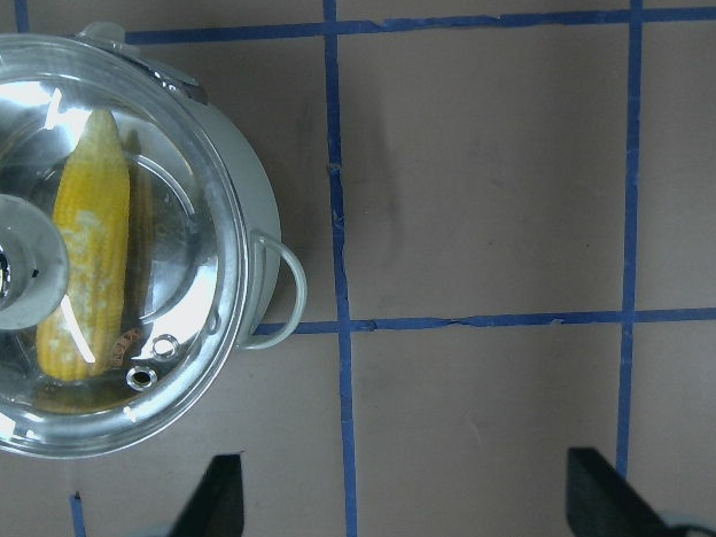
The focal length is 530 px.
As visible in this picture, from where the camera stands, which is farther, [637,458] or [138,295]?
[637,458]

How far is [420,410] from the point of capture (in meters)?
0.452

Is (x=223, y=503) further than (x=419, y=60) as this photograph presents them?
No

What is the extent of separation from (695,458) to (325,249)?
1.198 feet

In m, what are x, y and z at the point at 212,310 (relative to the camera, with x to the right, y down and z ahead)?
(-0.086, 0.025, 0.315)

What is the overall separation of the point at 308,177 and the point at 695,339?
1.138 feet

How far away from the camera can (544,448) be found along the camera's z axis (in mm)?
454

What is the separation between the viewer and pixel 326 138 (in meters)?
0.421

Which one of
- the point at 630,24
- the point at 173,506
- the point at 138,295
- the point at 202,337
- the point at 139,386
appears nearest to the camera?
the point at 139,386

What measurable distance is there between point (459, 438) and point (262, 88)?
0.332 meters

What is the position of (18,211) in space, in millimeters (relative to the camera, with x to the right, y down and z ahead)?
(-167, -28, 263)

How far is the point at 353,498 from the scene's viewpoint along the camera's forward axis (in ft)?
1.527

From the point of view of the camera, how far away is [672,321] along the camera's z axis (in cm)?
43.4

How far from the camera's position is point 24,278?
0.828ft

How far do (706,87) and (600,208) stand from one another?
0.399ft

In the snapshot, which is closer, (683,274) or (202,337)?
(202,337)

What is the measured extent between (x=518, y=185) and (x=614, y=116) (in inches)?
3.58

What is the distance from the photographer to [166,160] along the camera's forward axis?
0.373m

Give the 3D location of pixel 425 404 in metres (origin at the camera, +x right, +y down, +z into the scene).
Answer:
(0.057, 0.116, 0.451)

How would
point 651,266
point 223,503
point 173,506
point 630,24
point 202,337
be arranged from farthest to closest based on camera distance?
point 173,506, point 651,266, point 630,24, point 202,337, point 223,503

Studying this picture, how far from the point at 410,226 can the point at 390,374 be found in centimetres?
12.6

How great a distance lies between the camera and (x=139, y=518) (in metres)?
0.474

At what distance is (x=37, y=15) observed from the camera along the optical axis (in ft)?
1.358
